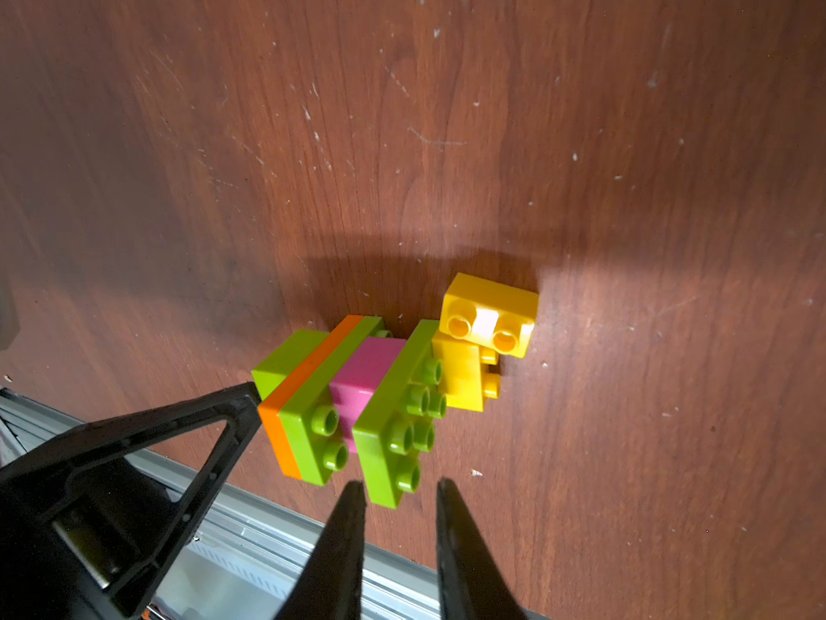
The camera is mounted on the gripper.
Q: Right or left: which way to slide the gripper toward the pink brick at <359, 377>?
A: left
Q: Right or left: which way to slide the gripper toward the yellow lego brick at <490, 311>?
A: right
Q: How big a vertical shift, in the tool frame, aims the gripper at the pink brick at <359, 377>?
A: 0.009 m up
Q: What is the depth gap between the gripper fingertips and the yellow lego brick at <490, 311>, along the approach direction only?
A: 0.042 m
Q: Depth to the pink brick at <359, 377>, please.
A: 0.126 m
Q: Using the camera on the wrist, should the hand be nudged up or down to point right at the yellow lego brick at <490, 311>?
A: up
